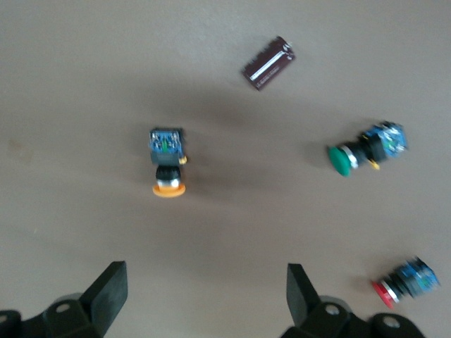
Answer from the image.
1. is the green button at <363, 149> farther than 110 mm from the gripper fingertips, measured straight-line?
yes
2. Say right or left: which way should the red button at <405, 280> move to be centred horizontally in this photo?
left
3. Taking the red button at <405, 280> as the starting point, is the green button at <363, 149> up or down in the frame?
up
